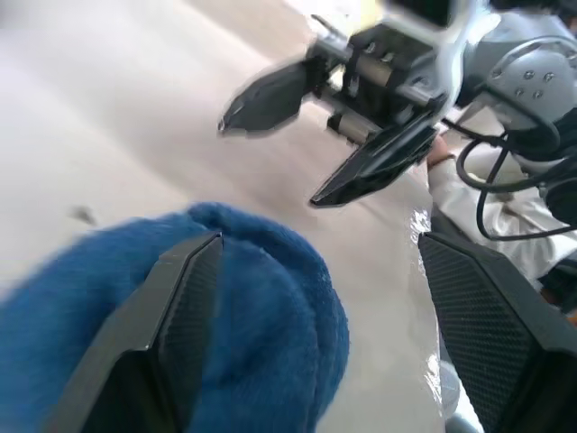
Operator: Distance of the sock @ 261,316 from the lens (centimeters)?
Robot: 11.2 centimetres, roughly.
Operator: what's the real distance point 501,128 to the sock @ 261,316
I need it in centimeters.
Robot: Estimated: 25.5 centimetres.
Operator: Can you tell how far point 501,128 is from the camera (centimeters)?
Robot: Estimated at 27.0 centimetres.
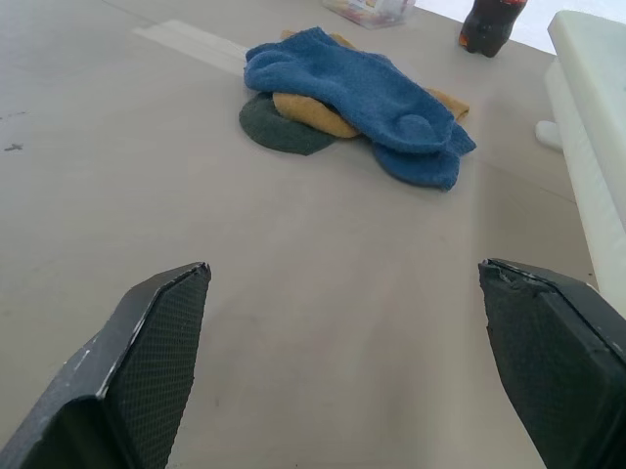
Operator: Distance of point 166,21 from the lens (centimeters)?
Robot: 39.6 centimetres, roughly.
Operator: what's the real distance the dark green sock @ 284,127 to point 346,306
I need it in centimeters.
Robot: Estimated: 14.5 centimetres.
Operator: Can you tell how far the dark green sock @ 284,127 is from the camera (centimeters)?
Robot: Estimated at 27.3 centimetres.
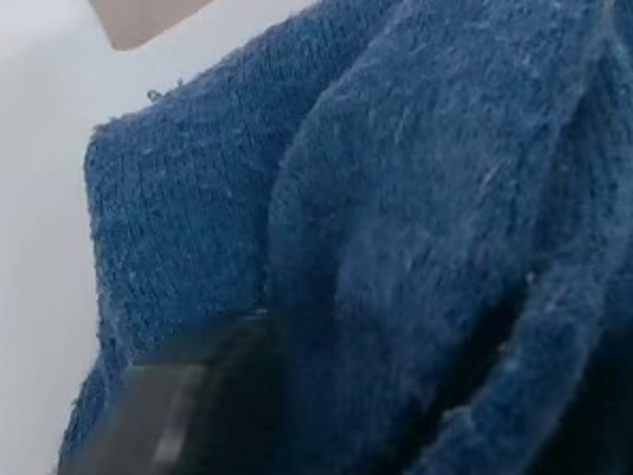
Operator: Distance of the blue sock @ 425,211 from the lens (centimeters)?
Robot: 8.3 centimetres, roughly.
Operator: what's the real distance point 216,237 to the blue sock @ 425,211
I need it in centimeters.
Robot: Estimated: 4.0 centimetres.
Operator: Can you tell how far point 216,237 is from the camera (centimeters)?
Robot: Estimated at 11.5 centimetres.
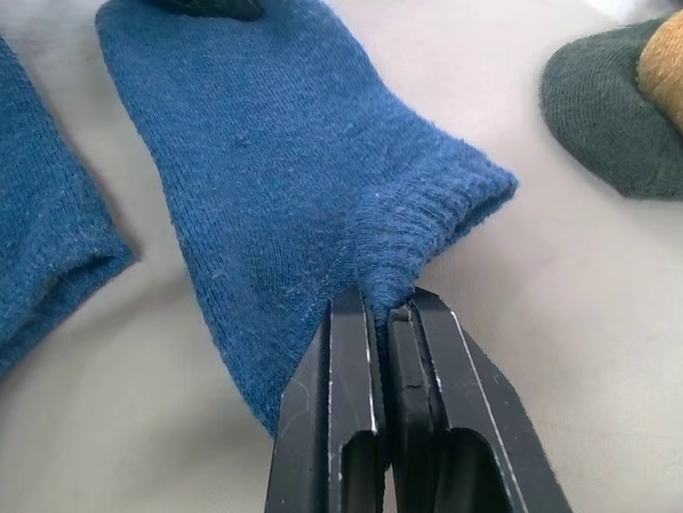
Operator: Distance of point 386,44 from the lens (centimeters)?
Robot: 15.7 centimetres, roughly.
Operator: what's the real distance the bright royal-blue fabric sock @ 288,160 to point 15,239
I need it in centimeters.
Robot: Estimated: 7.5 centimetres.
Operator: Can you tell how far the bright royal-blue fabric sock @ 288,160 is from the camera (centimeters)?
Robot: Estimated at 11.9 centimetres.
